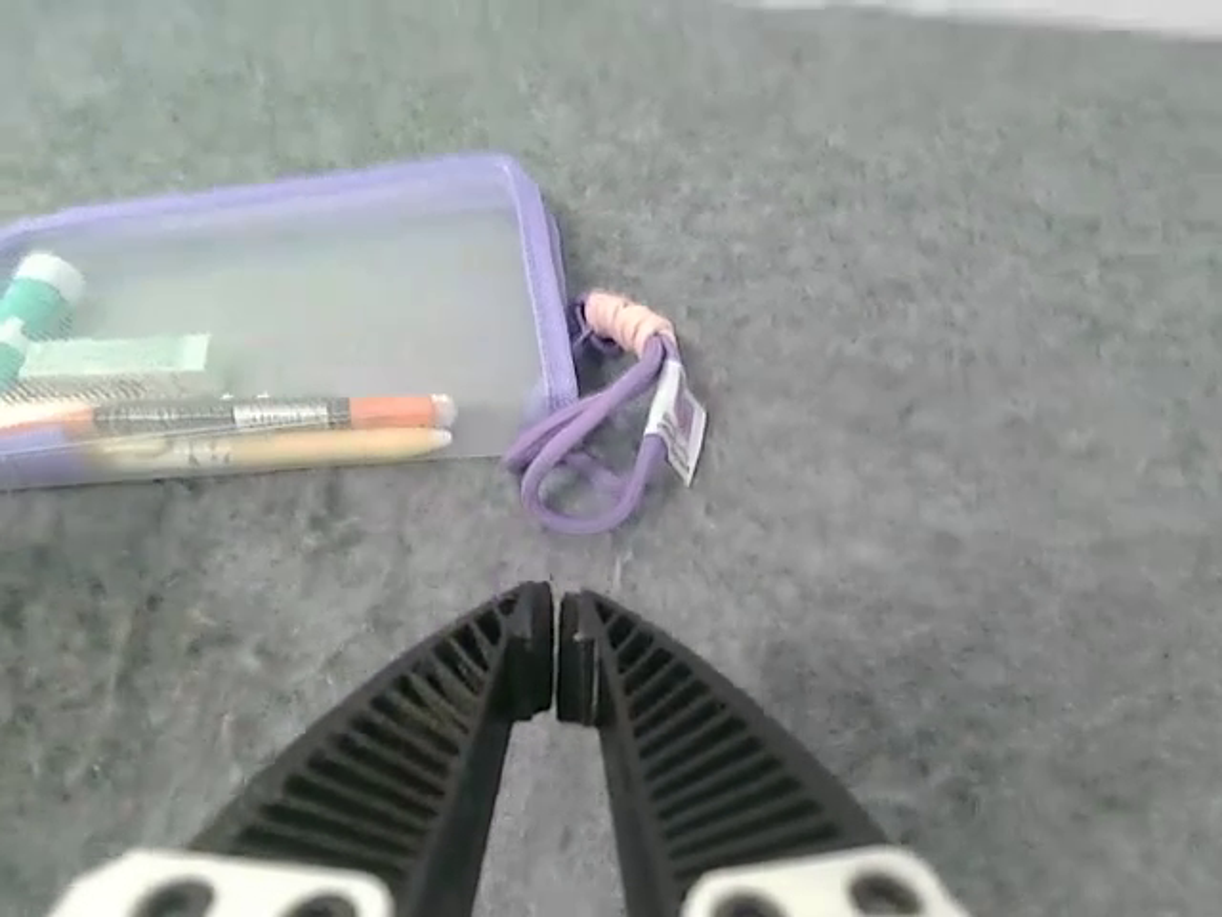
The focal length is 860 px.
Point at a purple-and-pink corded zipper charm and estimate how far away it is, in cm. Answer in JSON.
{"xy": [613, 323], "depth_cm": 30.2}
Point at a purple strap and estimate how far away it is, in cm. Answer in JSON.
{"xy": [545, 447], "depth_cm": 26.8}
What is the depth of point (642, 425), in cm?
29.8
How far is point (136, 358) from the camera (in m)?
0.291
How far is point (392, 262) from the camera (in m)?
0.337
